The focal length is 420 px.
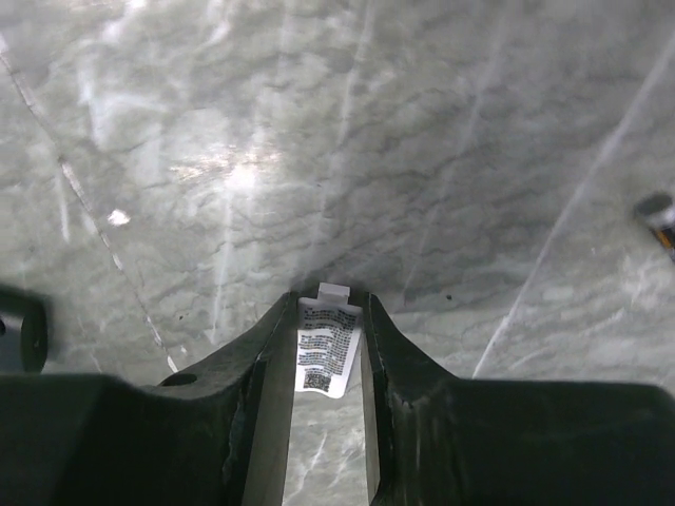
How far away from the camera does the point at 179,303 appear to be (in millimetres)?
155

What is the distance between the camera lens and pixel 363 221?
132 millimetres

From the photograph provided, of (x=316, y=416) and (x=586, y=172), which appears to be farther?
(x=316, y=416)

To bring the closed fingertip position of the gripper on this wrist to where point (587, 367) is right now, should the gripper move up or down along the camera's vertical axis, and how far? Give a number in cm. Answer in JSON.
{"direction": "down", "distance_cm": 2.8}

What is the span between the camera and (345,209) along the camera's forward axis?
130mm

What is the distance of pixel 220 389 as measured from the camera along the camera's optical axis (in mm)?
64

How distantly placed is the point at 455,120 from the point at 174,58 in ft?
0.252

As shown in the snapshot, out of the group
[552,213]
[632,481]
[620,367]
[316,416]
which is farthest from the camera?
[316,416]

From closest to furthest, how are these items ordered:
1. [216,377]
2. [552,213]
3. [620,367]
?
[216,377] → [552,213] → [620,367]

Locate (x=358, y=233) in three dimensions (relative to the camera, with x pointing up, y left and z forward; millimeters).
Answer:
(6, -4, 135)

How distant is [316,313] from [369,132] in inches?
2.55

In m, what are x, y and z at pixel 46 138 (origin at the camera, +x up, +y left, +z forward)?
(0.033, 0.089, 0.122)

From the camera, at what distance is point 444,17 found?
10.1 centimetres

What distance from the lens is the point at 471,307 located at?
0.150m

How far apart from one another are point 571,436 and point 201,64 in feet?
0.377

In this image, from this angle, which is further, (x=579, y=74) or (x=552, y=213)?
(x=552, y=213)

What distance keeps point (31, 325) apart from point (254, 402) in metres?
0.126

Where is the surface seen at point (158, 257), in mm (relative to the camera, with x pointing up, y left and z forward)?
(-2, 65, 144)

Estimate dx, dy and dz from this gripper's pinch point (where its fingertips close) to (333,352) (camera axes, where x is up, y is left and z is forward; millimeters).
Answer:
(-19, -1, 5)

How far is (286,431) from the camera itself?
0.370 feet

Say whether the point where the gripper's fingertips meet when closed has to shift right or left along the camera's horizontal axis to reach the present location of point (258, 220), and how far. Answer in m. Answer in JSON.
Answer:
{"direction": "left", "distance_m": 0.023}

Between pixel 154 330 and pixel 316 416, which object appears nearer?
pixel 154 330

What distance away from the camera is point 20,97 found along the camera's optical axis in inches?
4.55

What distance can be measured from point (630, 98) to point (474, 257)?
61 millimetres

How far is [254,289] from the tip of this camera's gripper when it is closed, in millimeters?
28

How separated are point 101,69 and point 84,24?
0.011m

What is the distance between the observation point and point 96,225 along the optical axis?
0.451 ft
